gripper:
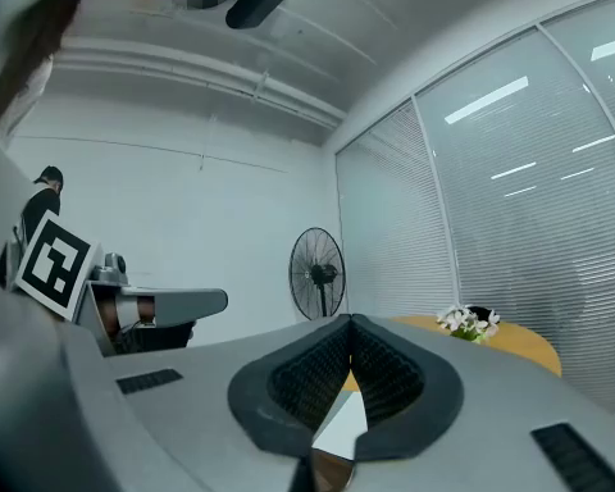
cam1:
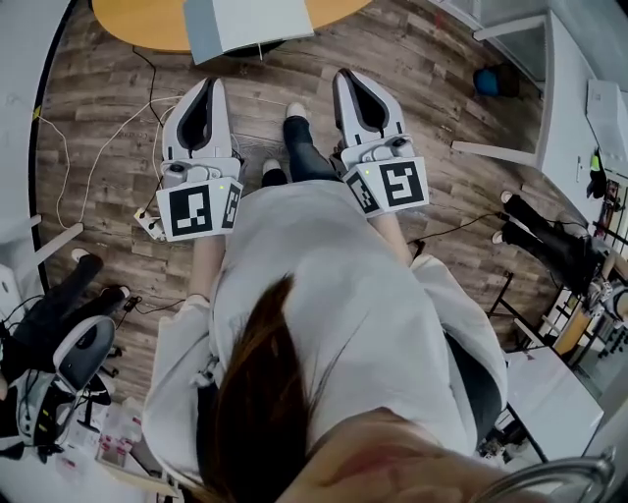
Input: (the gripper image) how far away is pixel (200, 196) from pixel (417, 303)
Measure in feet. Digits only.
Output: 6.5
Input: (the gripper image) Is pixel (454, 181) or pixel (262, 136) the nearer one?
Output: pixel (454, 181)
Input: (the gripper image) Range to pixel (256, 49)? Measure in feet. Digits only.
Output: 5.7
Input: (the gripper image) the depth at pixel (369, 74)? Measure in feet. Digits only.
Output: 5.2
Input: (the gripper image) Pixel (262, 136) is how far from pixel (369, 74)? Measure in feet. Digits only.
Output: 4.7
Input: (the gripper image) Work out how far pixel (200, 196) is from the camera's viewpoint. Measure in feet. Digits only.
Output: 5.5
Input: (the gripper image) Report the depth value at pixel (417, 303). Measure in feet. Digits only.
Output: 3.9
